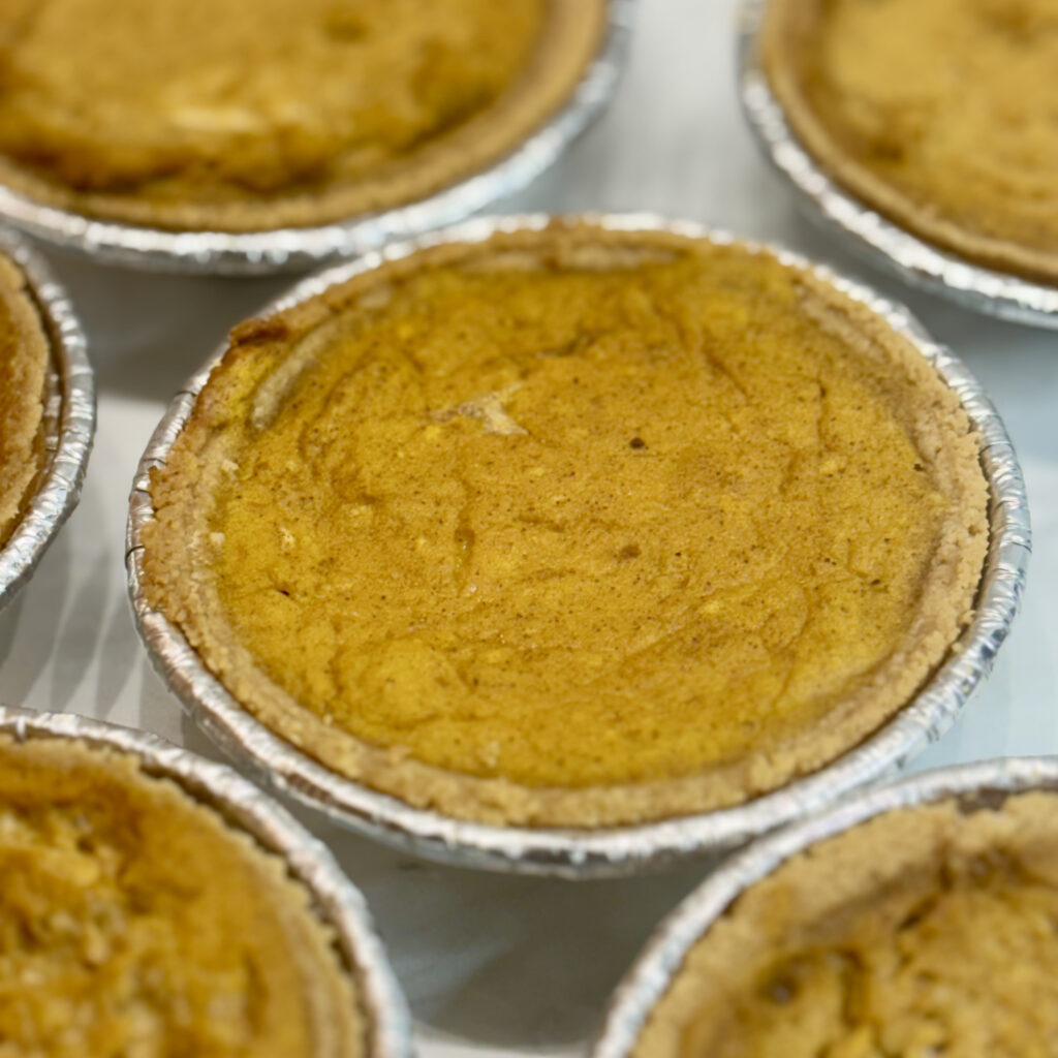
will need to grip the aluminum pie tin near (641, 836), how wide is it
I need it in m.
0.114 metres
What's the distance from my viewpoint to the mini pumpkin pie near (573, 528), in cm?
27.2 centimetres
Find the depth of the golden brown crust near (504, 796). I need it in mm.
244 millimetres
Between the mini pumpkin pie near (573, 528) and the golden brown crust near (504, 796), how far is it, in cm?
4.6 centimetres
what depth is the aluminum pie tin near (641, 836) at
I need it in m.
0.239 metres
